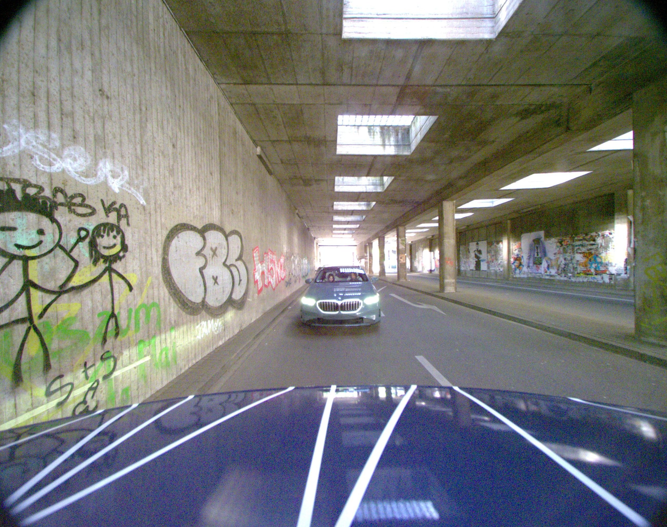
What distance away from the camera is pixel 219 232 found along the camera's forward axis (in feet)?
14.9

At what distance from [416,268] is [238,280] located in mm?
35708

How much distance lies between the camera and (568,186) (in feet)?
35.4

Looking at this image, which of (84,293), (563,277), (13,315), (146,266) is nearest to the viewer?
(13,315)

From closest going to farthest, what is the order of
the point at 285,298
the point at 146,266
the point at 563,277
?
the point at 146,266 < the point at 285,298 < the point at 563,277

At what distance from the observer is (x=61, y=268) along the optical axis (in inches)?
73.9

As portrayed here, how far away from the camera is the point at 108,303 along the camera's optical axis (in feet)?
7.38

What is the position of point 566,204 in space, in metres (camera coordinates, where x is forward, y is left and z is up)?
(13.24, -12.96, 3.28)

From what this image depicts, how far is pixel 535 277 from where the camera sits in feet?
51.1

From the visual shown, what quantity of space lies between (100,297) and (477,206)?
17.3m

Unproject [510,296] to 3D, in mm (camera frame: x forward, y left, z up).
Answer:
(10479, -7804, -1485)

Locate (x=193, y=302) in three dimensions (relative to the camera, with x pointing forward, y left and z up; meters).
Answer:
(3.60, 2.14, -0.60)

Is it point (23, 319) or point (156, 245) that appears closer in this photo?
point (23, 319)

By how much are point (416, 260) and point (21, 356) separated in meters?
39.2

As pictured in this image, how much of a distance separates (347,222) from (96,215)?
17.3 m

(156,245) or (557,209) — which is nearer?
(156,245)

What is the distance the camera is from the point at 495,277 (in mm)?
19422

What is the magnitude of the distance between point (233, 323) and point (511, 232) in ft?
66.0

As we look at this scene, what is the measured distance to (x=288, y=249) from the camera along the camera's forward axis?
11.6 meters

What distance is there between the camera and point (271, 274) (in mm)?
8337

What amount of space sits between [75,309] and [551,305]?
11.9 meters

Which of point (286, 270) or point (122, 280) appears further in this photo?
point (286, 270)

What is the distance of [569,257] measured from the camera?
13.3m
